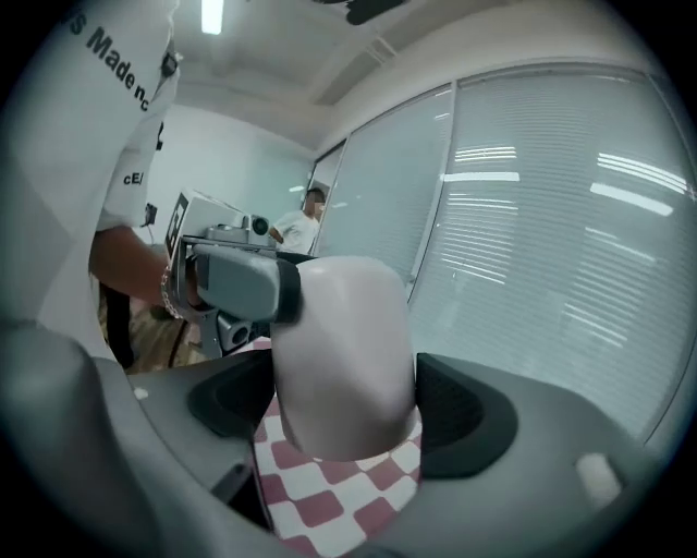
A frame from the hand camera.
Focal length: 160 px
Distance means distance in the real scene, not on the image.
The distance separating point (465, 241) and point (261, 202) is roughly 87 inches.
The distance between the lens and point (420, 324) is 25 inches.
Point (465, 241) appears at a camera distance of 20 inches.
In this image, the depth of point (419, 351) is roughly 24 inches.
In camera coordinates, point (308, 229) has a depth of 66 inches.
